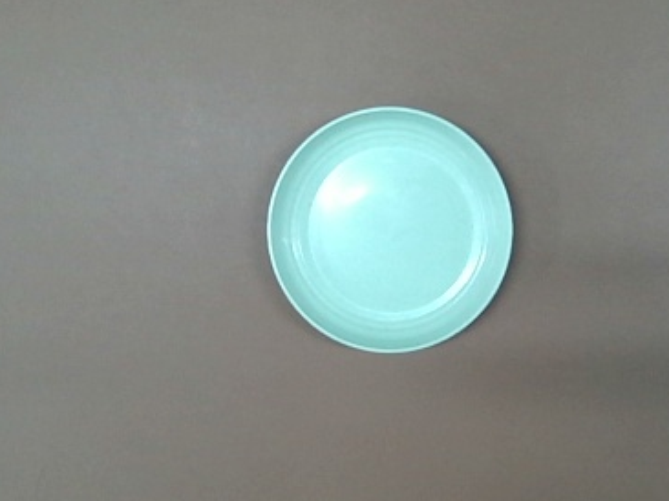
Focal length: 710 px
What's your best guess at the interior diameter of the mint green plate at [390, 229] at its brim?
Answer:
19 cm
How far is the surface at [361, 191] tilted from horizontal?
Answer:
1°
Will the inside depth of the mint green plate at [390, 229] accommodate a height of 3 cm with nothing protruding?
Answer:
No
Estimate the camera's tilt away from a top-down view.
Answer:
8°
